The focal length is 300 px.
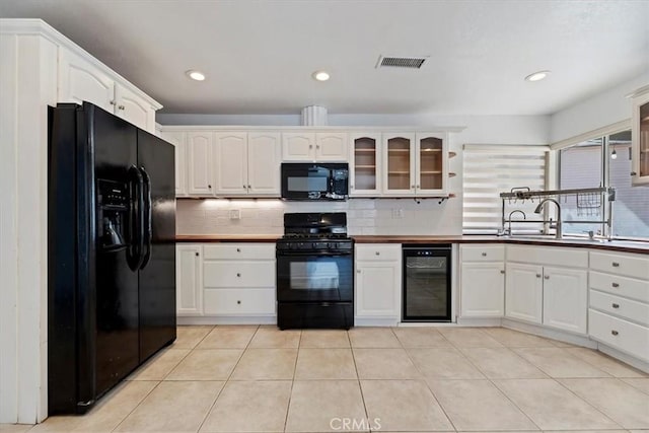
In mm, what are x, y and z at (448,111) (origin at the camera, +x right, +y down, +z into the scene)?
(1457, -1237, 3529)

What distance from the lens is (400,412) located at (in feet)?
5.53

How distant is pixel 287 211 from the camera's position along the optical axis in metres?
3.55

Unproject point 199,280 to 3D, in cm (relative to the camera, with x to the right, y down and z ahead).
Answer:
(-125, 64, 301)

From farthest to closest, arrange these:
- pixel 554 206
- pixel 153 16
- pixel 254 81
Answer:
1. pixel 554 206
2. pixel 254 81
3. pixel 153 16

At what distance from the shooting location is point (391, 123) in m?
3.65

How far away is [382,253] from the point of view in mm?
2973

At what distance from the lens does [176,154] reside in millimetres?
3250

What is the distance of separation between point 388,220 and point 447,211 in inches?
28.6

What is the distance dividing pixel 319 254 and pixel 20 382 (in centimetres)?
213

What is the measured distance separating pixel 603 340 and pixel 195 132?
13.6ft

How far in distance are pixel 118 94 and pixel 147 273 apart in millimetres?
1280

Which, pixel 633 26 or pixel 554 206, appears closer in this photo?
pixel 633 26

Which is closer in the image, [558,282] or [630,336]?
[630,336]

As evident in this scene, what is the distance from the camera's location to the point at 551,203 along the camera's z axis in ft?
11.6

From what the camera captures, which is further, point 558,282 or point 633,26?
point 558,282

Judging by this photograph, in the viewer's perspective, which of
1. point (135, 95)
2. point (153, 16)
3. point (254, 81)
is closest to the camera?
point (153, 16)

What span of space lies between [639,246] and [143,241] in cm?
348

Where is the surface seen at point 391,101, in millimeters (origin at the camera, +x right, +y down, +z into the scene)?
(728, -1238, 3250)

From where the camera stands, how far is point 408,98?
3.17 meters

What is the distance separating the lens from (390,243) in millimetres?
2967

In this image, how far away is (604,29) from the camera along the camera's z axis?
1988 millimetres

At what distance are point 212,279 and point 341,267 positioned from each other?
4.24ft
